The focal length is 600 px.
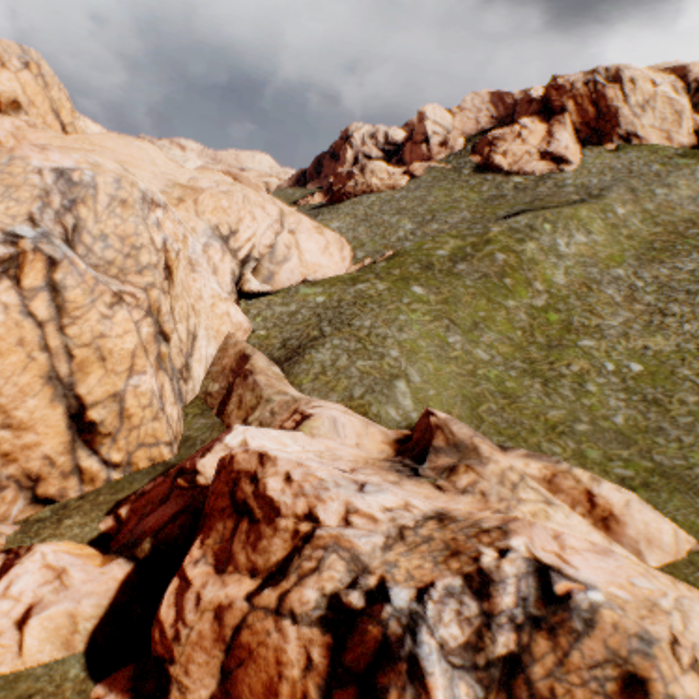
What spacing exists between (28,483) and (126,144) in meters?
28.9

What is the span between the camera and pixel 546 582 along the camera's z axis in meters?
14.6

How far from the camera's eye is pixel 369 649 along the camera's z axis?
1370 cm

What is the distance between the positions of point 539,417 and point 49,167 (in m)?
28.7

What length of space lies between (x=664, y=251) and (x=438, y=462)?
41.0 meters

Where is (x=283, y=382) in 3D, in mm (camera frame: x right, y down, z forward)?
(-3991, 1853, 34087)

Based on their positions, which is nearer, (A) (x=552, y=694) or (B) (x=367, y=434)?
(A) (x=552, y=694)

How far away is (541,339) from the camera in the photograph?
145 ft

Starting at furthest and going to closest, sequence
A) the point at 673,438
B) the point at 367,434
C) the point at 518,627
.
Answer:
the point at 673,438, the point at 367,434, the point at 518,627

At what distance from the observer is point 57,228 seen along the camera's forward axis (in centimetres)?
2398

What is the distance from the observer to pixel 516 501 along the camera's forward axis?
23728 millimetres

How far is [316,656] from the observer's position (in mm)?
14295

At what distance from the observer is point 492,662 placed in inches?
550

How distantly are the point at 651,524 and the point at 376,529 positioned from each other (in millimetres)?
13641

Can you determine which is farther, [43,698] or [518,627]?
[43,698]

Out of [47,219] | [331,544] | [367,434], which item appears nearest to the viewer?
[331,544]

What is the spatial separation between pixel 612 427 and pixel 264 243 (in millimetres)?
26075

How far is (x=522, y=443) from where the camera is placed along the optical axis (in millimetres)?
33098

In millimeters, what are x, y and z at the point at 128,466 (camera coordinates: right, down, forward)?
(-10744, 5631, 27549)

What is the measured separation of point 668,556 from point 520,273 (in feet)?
92.6

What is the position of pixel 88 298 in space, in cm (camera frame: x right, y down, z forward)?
(-1135, -223, 2436)

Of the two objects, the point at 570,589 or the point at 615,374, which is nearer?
the point at 570,589

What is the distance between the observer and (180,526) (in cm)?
2090
